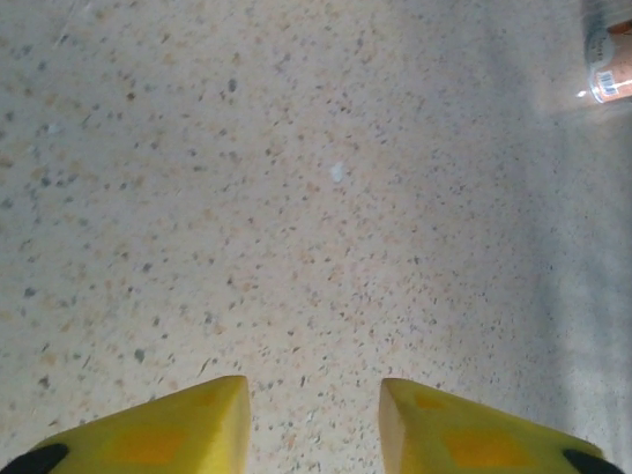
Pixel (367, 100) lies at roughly 9.0 in from the camera.
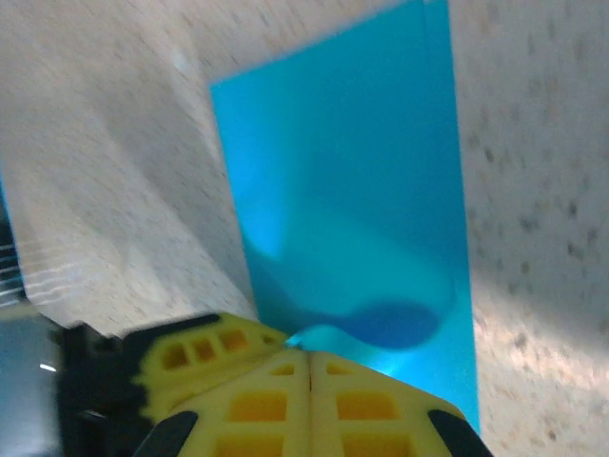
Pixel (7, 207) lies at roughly 20.3 in from the camera.
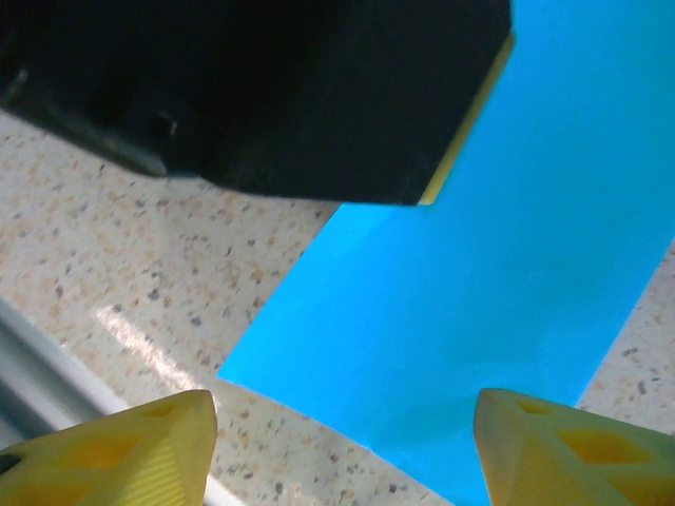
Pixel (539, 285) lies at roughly 5.3 in from the camera.
